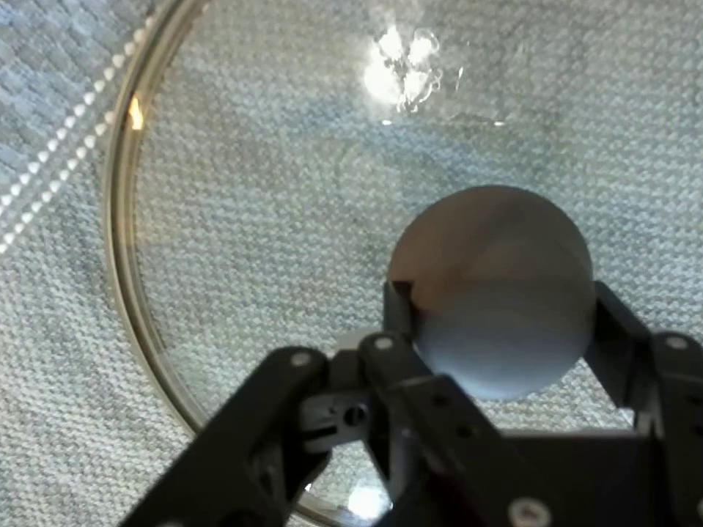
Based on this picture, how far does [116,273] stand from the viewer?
0.207 metres

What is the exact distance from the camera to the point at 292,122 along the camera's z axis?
185 mm

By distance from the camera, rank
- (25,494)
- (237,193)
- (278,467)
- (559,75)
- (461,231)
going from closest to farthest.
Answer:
(278,467)
(461,231)
(559,75)
(237,193)
(25,494)

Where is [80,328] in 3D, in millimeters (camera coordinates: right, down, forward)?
(-104, 25, 218)

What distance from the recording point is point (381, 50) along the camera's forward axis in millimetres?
174

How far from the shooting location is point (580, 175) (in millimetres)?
181

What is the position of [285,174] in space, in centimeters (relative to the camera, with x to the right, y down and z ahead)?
(-2.3, -3.1, 19.1)

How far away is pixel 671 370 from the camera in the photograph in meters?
0.109

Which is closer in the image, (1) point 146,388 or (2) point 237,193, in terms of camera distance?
(2) point 237,193

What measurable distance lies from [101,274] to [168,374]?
0.045 meters

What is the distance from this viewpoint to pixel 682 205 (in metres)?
0.180

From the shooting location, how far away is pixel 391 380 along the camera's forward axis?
107mm

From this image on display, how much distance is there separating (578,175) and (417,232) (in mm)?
66

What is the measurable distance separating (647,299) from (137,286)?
0.191m

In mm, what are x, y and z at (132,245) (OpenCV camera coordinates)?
(-79, -6, 204)

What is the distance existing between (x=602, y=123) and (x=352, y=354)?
0.118 meters

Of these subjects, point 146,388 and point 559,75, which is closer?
point 559,75

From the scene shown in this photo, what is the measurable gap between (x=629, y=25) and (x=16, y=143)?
20.8 centimetres

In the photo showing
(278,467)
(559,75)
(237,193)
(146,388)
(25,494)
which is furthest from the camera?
(25,494)

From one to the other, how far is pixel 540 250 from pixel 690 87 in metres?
0.086

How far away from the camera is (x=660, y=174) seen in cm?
17.8

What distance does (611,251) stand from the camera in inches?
7.44

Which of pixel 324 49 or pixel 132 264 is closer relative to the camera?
pixel 324 49
